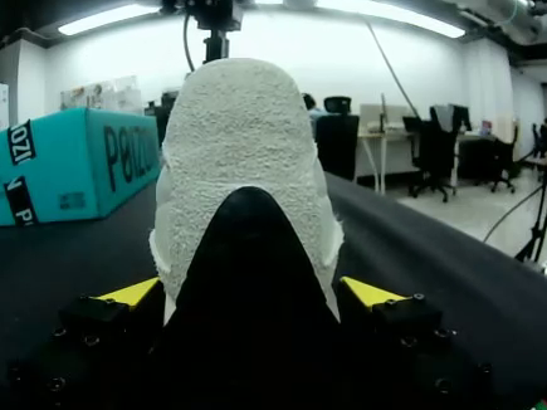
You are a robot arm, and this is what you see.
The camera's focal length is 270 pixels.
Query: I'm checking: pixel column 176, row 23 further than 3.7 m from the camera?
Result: no
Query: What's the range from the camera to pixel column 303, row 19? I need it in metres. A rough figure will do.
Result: 2.8 m
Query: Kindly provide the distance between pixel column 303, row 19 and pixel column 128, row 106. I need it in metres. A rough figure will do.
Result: 2.5 m
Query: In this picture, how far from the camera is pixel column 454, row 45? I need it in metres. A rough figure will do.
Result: 3.2 m
